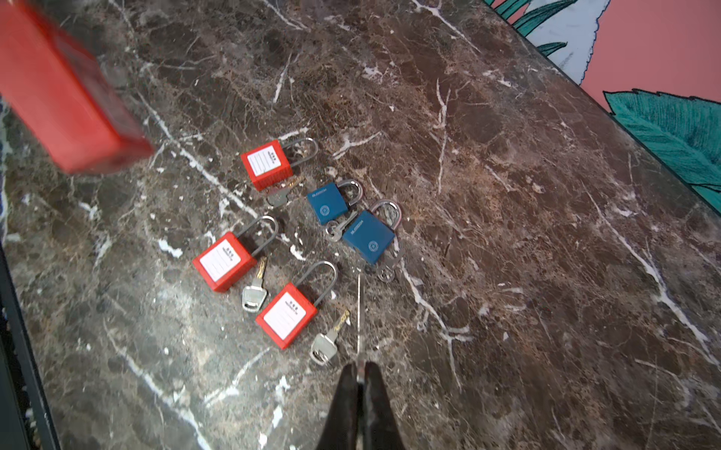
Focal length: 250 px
Tell me how far into the scene the blue padlock at 326,199 sits, measured from the camera. (Unit: centimeters)
Answer: Around 28.3 cm.
the blue padlock at 326,199 how wide
(Unit: centimeters)
Answer: Around 3.7 cm.
How long would a straight line from the red padlock at 289,313 to the key at 324,349 be? (Unit: centimeters)
Answer: Around 4.8 cm.
How far does the camera sit from the red padlock at 289,313? (Unit: centimeters)
Answer: Around 24.0 cm.
I'm about to grab the red padlock at 289,313. How wide is it? (Unit: centimeters)
Answer: Around 3.9 cm.
